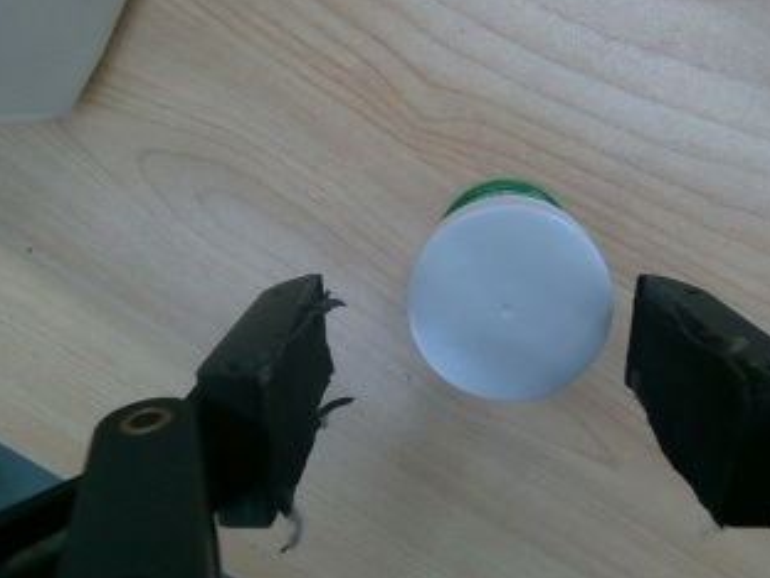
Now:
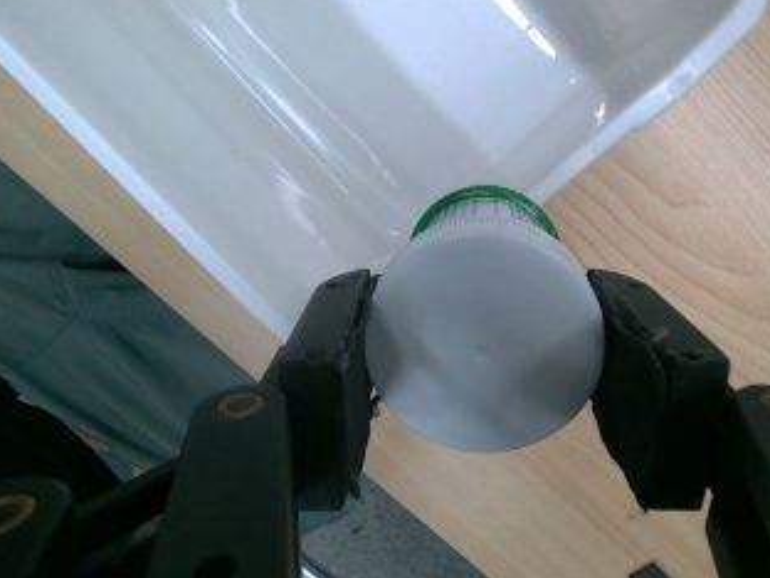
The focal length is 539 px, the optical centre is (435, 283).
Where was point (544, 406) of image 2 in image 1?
moved
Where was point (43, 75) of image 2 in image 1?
out of view
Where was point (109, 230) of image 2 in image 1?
out of view
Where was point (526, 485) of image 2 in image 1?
[436, 523]
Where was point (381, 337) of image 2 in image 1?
moved
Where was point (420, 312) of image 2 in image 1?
moved
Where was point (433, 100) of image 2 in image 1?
out of view
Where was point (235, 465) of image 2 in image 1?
on the gripper
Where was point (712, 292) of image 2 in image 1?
[678, 60]
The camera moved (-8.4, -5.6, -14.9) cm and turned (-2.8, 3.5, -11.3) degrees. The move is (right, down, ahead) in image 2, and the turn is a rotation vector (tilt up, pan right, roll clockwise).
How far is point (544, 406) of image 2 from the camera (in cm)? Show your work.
Match in image 1: it moved, so can't triangulate
Depth ~ 8.0 cm
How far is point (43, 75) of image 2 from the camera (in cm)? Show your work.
Match in image 1: out of view, so can't triangulate
Depth ~ 16.4 cm
